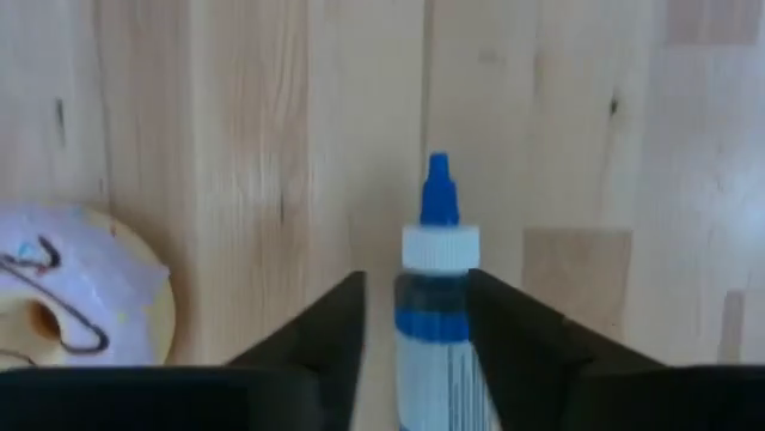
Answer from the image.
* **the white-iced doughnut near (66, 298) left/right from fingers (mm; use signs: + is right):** -114
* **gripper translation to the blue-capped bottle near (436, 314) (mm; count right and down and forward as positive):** (6, 14, 7)
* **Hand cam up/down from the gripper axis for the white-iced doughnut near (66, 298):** down
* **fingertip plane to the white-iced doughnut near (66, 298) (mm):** 12
